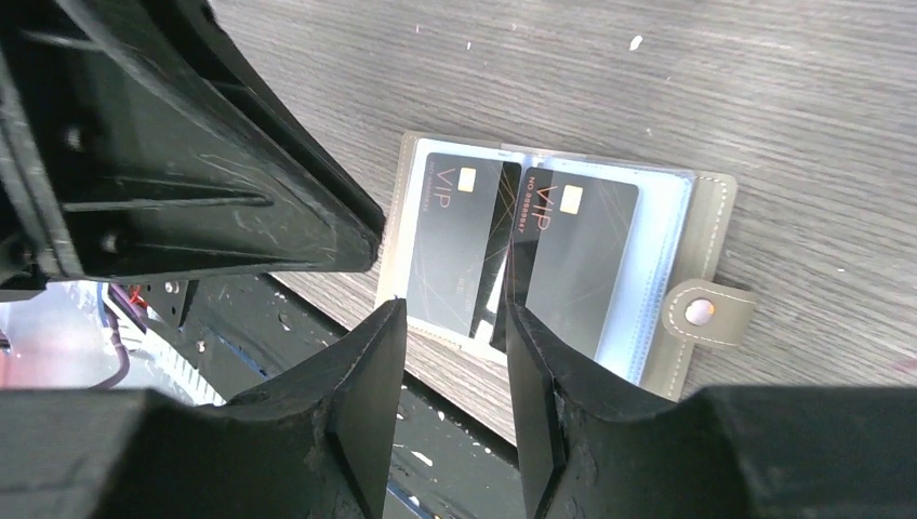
<question>Work out how long the dark card at pixel (466, 211) is.
[A] 8.5 cm
[B] 24.6 cm
[C] 14.4 cm
[D] 5.0 cm</question>
<answer>[A]</answer>
<question>The dark card at pixel (466, 211) is how far from the camera?
[A] 7.3 cm
[B] 12.8 cm
[C] 4.1 cm
[D] 22.6 cm</question>
<answer>[D]</answer>
